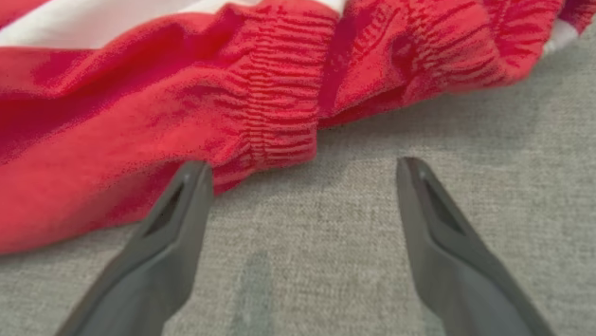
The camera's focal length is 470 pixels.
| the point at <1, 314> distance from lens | 14.2cm |
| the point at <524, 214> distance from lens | 12.3cm |
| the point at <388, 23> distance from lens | 12.2cm |
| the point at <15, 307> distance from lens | 14.2cm |
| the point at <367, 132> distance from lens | 14.9cm |
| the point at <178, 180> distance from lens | 9.8cm |
